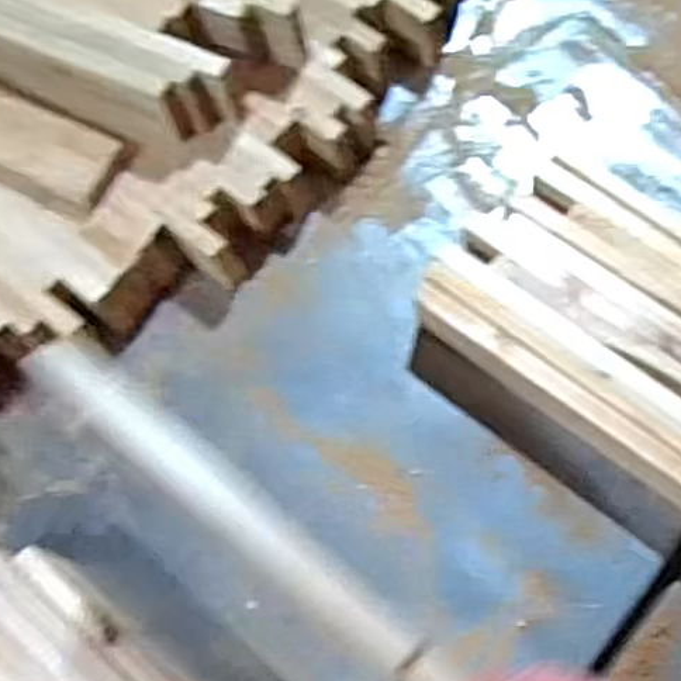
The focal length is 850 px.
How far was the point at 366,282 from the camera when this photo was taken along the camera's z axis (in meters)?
0.79

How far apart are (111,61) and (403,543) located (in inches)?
18.14

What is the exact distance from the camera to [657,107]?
2.660ft

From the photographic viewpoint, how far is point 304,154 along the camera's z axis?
81.8cm

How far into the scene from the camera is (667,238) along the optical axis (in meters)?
0.69

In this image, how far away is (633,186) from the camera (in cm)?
77.9

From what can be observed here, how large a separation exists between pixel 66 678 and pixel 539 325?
0.44 metres

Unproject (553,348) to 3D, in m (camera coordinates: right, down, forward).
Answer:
(0.169, 0.007, 0.662)

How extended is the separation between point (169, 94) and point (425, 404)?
1.066ft

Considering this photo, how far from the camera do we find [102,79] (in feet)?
2.61

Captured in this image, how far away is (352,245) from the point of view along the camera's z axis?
81.1cm

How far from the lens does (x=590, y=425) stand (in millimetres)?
646

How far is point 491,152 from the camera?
0.83 m

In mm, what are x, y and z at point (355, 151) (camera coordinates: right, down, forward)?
(19, -163, 815)

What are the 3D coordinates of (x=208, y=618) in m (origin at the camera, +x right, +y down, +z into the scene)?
(-0.104, 0.225, 0.681)

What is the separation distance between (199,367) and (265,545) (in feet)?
1.00
